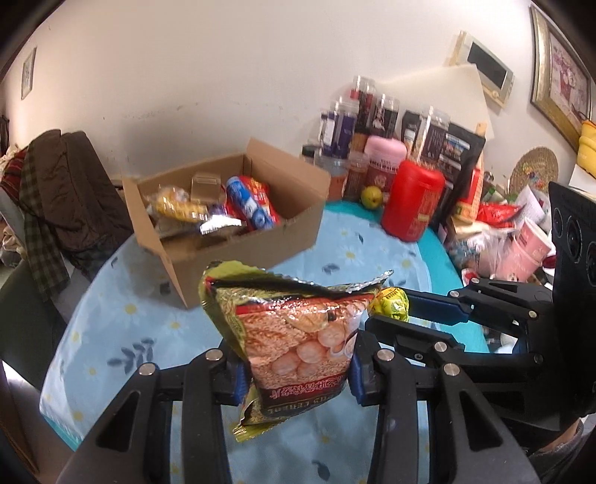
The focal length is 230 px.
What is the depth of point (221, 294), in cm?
7.1
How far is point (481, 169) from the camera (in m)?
0.350
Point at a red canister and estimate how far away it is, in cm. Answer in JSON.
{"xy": [412, 199], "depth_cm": 37.9}
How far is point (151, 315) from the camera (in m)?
0.232
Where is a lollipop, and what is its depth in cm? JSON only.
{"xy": [391, 303], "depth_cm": 12.4}
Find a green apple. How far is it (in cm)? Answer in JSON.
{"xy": [373, 196], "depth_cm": 49.0}
